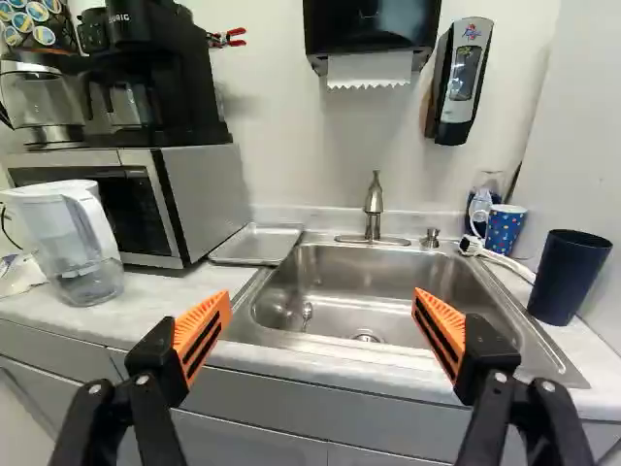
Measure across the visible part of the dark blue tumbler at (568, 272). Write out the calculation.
True span ≈ 18.2 cm
Edges: (552, 324), (582, 232)
Span in the image = √((582 - 552)² + (324 - 232)²) = 97 px
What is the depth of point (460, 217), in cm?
80.4
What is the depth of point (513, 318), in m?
0.456
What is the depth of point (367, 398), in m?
0.372
